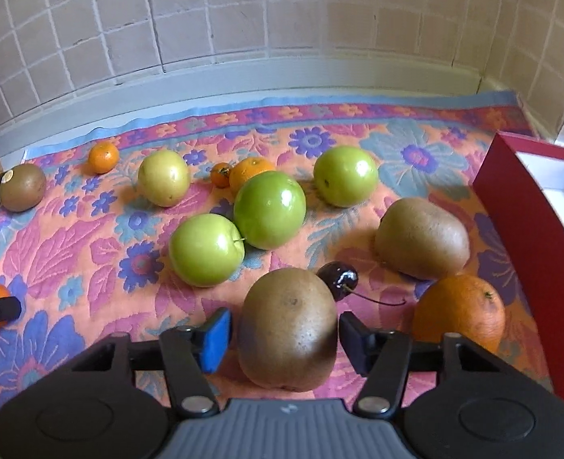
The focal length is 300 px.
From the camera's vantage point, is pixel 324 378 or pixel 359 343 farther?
pixel 324 378

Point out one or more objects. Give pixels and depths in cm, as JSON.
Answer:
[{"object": "red box", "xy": [529, 216], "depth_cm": 18.2}, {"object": "brown kiwi", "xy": [289, 329], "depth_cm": 13.3}, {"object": "dark cherry", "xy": [341, 279], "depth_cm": 18.3}, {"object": "yellow apple", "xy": [163, 177], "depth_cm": 22.5}, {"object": "orange", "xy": [460, 309], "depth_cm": 13.3}]

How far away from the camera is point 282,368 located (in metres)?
0.13

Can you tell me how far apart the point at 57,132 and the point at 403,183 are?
50.9 centimetres

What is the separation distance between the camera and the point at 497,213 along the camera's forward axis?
0.22m

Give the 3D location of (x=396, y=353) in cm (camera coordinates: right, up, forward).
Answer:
(3.2, -3.5, 7.6)

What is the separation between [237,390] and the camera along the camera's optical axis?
0.16m

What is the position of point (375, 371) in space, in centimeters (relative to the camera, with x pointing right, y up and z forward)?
(2.4, -3.6, 6.8)

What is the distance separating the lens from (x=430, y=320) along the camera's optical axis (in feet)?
0.48

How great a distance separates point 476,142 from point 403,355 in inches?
13.99

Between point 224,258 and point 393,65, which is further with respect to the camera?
point 393,65

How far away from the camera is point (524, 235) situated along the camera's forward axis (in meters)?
0.19

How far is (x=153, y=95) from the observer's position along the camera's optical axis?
1.236ft

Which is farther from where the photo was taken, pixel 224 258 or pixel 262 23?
pixel 262 23

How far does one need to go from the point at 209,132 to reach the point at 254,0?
0.19m

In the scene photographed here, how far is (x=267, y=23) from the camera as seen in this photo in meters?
0.34

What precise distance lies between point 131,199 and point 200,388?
0.24 metres

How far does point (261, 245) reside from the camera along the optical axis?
0.21 m
